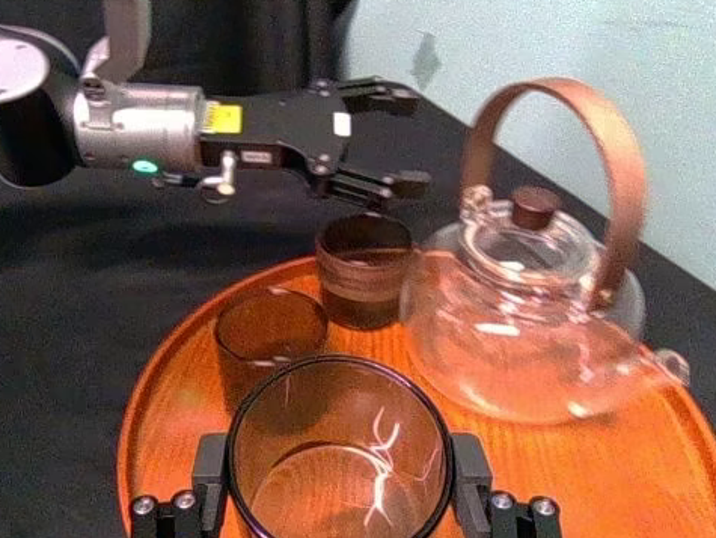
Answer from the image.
Point x=448, y=365 is at a depth of 0.348 m.
The camera is separated from point x=563, y=190 by 0.612 m.
The estimated distance from point x=374, y=259 to point x=532, y=440 is 0.169 m.
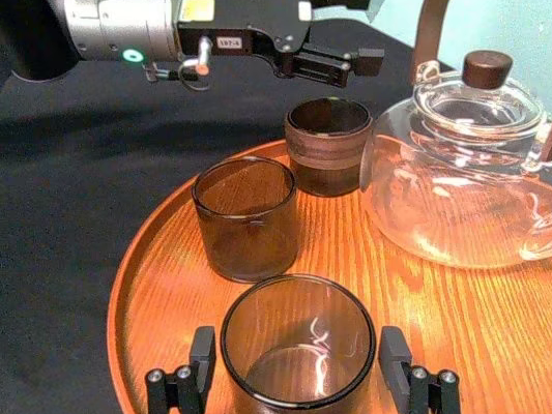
Point x=502, y=68 is at a depth of 0.229 m.
The camera is separated from point x=326, y=149 by 0.306 m.
The estimated distance from point x=326, y=149 to point x=367, y=144 is 0.031 m.
